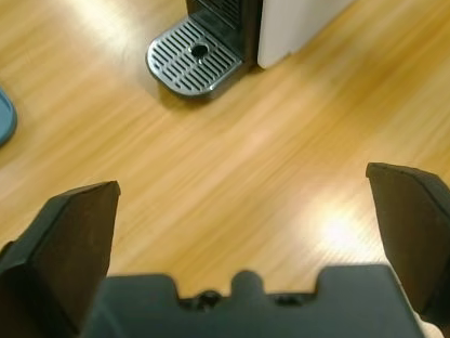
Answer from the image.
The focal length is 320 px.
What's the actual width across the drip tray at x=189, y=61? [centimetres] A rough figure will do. 9 centimetres
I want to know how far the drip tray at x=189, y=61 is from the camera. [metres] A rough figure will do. 0.33 metres from the camera.
